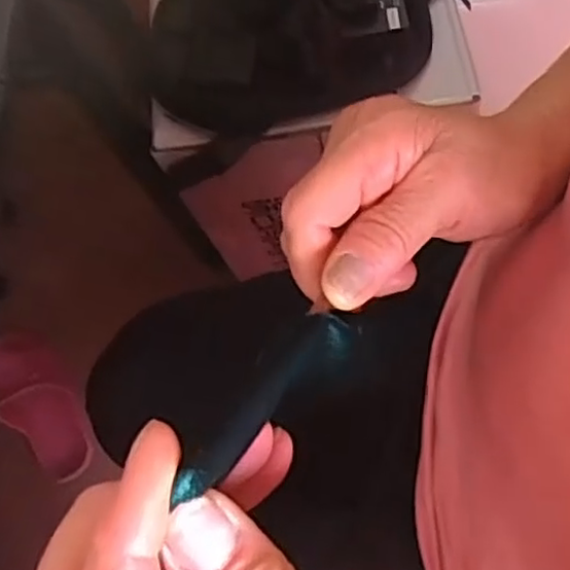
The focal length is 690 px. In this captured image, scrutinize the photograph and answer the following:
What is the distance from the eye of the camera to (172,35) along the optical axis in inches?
27.53

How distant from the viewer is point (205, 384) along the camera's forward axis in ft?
1.98

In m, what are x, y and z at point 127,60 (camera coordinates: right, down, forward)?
(-0.153, -0.221, 0.664)

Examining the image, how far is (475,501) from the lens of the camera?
12.37 inches

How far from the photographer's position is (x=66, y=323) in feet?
4.02

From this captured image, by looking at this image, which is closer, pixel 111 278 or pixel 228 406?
pixel 228 406

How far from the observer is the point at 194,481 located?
6.58 inches

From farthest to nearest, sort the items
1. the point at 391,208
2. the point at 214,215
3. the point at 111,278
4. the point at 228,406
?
1. the point at 111,278
2. the point at 214,215
3. the point at 228,406
4. the point at 391,208

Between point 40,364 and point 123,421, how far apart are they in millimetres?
551

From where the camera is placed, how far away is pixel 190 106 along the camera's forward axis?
64.3 centimetres

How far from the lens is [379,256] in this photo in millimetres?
243

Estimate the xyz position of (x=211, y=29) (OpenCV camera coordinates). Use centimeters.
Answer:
(-7.3, -25.5, 66.4)

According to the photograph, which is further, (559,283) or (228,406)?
(228,406)

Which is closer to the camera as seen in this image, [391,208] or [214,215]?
[391,208]

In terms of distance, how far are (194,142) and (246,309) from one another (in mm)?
170

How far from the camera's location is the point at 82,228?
4.021 ft

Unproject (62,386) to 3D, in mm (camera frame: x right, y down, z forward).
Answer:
(-318, 139, 1070)

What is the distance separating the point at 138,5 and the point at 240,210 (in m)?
0.42

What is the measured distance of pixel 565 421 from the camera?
0.814ft

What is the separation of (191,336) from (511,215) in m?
0.40

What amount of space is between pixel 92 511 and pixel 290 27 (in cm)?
52.4

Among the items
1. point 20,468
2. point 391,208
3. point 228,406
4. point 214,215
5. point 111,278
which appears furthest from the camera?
point 111,278

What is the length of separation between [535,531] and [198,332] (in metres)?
0.39
